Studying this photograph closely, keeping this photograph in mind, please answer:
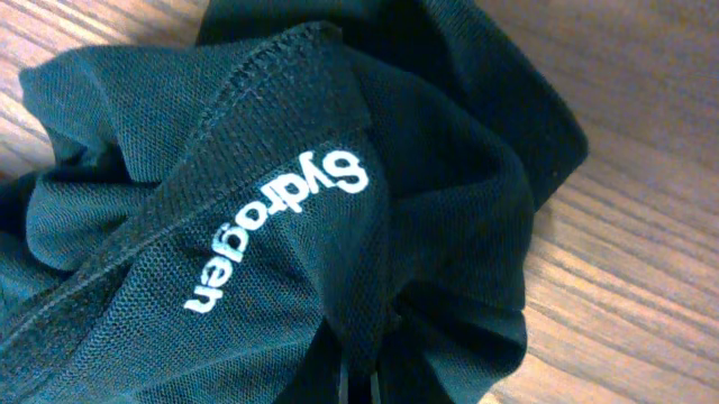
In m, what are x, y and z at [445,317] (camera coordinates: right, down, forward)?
(0.028, 0.037, 0.115)

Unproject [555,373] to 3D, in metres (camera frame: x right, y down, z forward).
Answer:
(0.077, 0.067, 0.140)

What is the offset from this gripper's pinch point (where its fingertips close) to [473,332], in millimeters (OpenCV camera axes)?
(38, 8, 23)

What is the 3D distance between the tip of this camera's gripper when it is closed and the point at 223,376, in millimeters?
65

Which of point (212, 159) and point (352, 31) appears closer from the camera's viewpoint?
point (212, 159)

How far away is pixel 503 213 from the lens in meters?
0.11

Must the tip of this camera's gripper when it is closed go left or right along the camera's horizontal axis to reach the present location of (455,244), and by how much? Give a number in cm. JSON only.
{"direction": "right", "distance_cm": 3.0}

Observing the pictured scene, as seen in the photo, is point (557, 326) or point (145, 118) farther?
point (557, 326)

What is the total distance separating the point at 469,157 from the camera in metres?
0.11

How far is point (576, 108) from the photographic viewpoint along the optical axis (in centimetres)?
11.4

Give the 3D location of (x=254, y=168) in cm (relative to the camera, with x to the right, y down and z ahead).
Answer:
(-2.6, -0.8, 9.2)

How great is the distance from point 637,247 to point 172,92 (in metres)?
0.15

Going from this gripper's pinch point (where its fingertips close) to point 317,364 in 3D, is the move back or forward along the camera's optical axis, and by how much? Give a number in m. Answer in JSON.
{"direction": "back", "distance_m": 0.028}

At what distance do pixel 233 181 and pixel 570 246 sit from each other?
0.370 feet

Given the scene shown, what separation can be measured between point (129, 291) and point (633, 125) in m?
0.16

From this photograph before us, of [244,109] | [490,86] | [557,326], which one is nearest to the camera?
[244,109]

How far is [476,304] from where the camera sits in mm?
116

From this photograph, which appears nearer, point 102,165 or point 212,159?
point 212,159

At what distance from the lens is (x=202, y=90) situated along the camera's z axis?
100 millimetres

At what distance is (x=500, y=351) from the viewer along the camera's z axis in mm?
120

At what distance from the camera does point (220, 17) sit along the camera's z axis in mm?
123

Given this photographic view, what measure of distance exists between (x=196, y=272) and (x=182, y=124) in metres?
0.04

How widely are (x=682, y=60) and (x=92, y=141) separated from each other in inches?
7.34

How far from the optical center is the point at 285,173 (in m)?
0.09

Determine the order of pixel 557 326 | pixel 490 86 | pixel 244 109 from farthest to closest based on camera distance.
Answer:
pixel 557 326
pixel 490 86
pixel 244 109

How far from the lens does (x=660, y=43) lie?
10.5 centimetres
